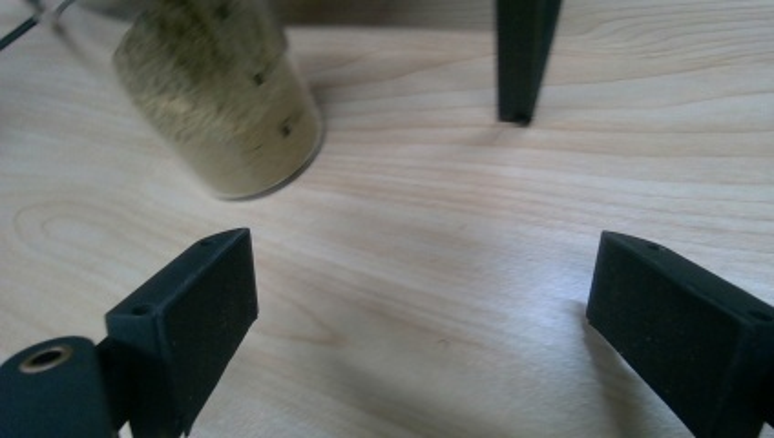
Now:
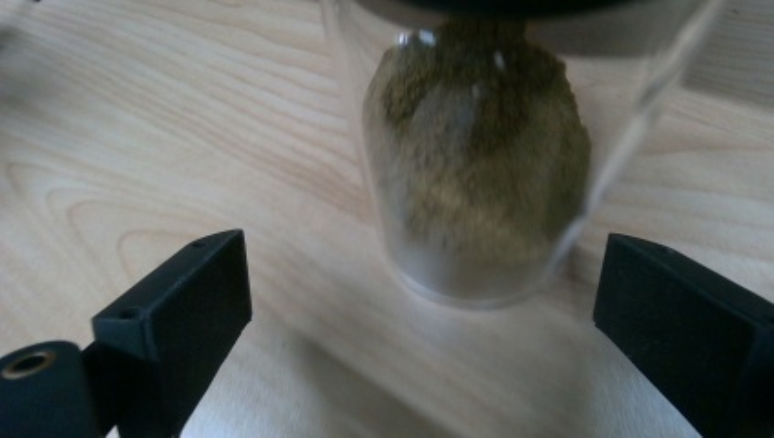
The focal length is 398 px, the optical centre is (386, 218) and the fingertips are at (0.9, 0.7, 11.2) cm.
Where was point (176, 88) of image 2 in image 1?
[72, 108]
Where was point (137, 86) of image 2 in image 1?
[41, 114]
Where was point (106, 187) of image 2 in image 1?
[11, 183]
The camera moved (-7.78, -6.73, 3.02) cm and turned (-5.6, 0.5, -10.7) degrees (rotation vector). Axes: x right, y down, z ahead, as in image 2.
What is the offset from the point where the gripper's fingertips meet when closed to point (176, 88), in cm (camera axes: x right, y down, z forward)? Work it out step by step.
Match in image 1: (72, 108)
Lens distortion: small
Corrected for the turn = (72, 108) rotated by (5.6, -0.5, 10.7) degrees = (84, 4)
Shift in x = 84 − 176 = -92 px
Pixels from centre = 84 − 386 = -302 px
Depth = (focal length × move right − pixels from centre × move ahead) ÷ shift = (398 × (-7.78) − (-302) × 3.02) ÷ (-92) = (-3096.44 − (-912.04)) ÷ (-92) = -2184.4 ÷ (-92) = 23.7 cm
Right of the camera ≈ -12.6 cm
Down from the camera ≈ -7.9 cm
From the fingertips = (right, down, depth) − fingertips = (-12.6, -7.9, 23.7) − (0.9, 0.7, 11.2) = (-13.5, -8.6, 12.5) cm
Between the fingers? no
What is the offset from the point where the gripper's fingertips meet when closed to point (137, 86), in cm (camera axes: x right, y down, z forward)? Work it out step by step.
Match in image 1: (41, 114)
Lens distortion: small
Corrected for the turn = (41, 114) rotated by (5.6, -0.5, 10.7) degrees = (51, 4)
Shift in x = 51 − 137 = -86 px
Pixels from centre = 51 − 386 = -335 px
Depth = (focal length × move right − pixels from centre × move ahead) ÷ shift = (398 × (-7.78) − (-335) × 3.02) ÷ (-86) = (-3096.44 − (-1011.7)) ÷ (-86) = -2084.74 ÷ (-86) = 24.2 cm
Right of the camera = (x − centre x) × depth ÷ focal length = (137 − 386) × 24.2 ÷ 398 = -15.1 cm
Down from the camera = (y − centre y) × depth ÷ focal length = (86 − 218) × 24.2 ÷ 398 = -8.0 cm
From the fingertips = (right, down, depth) − fingertips = (-15.1, -8.0, 24.2) − (0.9, 0.7, 11.2) = (-16.0, -8.7, 13.0) cm
Between the fingers? no
